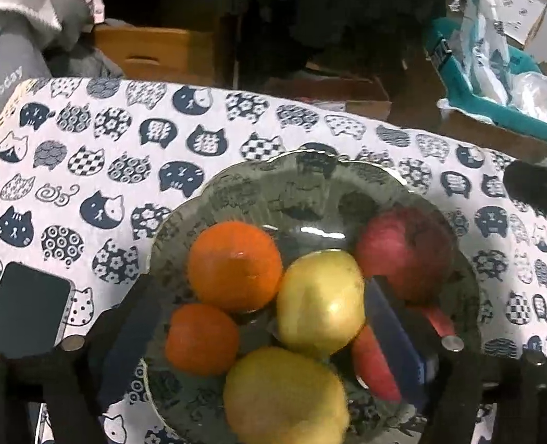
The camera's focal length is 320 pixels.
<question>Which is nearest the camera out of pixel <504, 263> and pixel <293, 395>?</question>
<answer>Pixel <293, 395> is closer.</answer>
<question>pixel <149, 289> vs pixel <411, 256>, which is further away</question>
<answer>Looks like pixel <411, 256>.</answer>
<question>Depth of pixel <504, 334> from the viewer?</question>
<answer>Around 21.8 cm.</answer>
